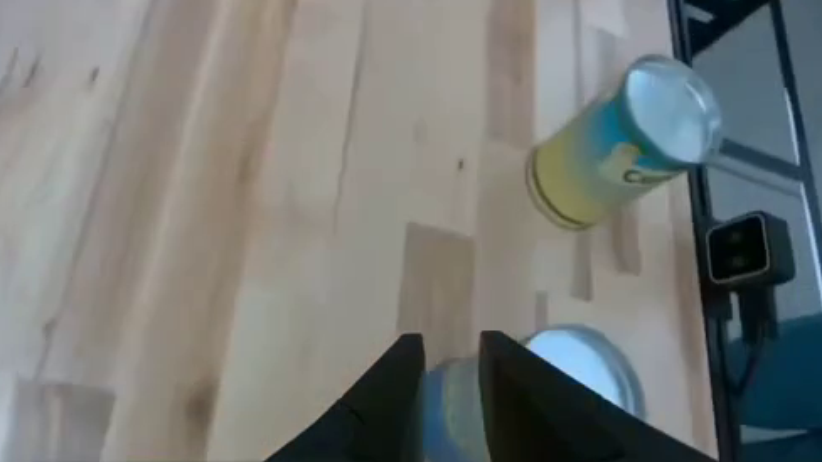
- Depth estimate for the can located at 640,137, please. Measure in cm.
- 28.7 cm.
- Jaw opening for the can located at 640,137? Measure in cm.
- 5.8 cm.
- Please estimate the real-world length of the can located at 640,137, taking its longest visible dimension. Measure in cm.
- 11.7 cm.
